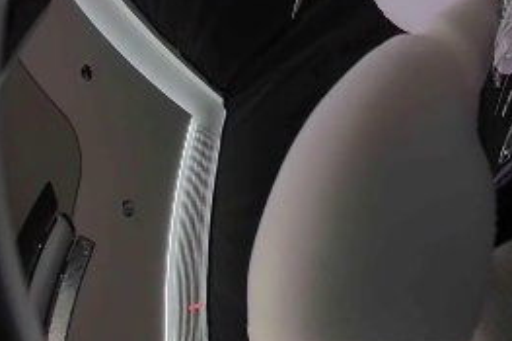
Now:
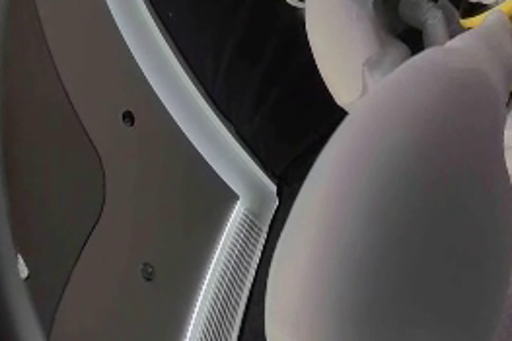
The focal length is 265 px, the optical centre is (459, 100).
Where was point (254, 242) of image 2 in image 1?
[209, 154]
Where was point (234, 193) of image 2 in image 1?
[187, 113]
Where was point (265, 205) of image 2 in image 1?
[215, 118]
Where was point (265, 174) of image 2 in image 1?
[212, 89]
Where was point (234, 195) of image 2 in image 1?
[187, 115]
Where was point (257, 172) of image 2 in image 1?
[205, 88]
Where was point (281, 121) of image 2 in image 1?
[223, 38]
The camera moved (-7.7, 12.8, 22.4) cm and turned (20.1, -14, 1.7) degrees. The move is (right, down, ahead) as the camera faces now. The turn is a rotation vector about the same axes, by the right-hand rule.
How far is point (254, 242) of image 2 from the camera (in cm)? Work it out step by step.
Same point in image 1: (209, 154)
Lens distortion: too large to triangulate
Depth by eye: about 113.1 cm
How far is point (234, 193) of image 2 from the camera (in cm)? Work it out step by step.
Same point in image 1: (187, 113)
Lens distortion: too large to triangulate
Depth by eye: about 112.5 cm
